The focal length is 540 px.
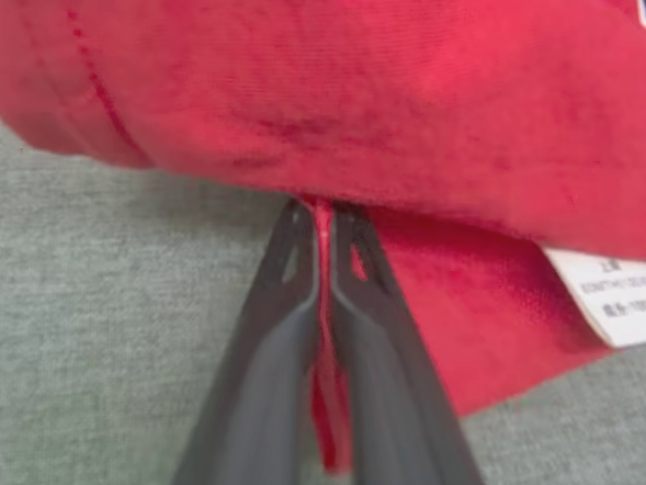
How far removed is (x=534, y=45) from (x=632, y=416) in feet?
0.260

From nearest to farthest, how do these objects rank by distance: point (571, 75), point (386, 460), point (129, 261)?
1. point (386, 460)
2. point (571, 75)
3. point (129, 261)

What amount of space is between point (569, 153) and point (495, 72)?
2.5 centimetres

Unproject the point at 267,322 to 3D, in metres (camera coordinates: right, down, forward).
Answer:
(-0.008, 0.011, 0.076)

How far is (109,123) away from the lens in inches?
2.98

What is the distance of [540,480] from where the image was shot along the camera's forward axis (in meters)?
0.107

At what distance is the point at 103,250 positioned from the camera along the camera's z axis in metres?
0.114

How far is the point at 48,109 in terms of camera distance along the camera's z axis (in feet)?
0.245

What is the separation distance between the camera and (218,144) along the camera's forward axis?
7.9 cm

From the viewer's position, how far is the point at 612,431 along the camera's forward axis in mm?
112

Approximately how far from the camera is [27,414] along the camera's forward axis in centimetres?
10.0

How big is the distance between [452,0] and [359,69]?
0.76 inches

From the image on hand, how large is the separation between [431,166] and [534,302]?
49mm

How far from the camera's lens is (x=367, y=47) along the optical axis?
76 mm

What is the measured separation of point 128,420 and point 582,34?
10.8 cm

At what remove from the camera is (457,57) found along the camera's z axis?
0.082 m

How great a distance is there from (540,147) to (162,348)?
0.081m

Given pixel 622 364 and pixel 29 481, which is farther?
pixel 622 364

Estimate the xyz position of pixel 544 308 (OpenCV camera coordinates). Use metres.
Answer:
(0.049, 0.015, 0.121)

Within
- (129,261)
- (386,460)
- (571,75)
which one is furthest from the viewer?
(129,261)

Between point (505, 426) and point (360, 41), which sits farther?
point (505, 426)

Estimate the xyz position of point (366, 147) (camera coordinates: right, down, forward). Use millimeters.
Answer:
(7, -15, 87)
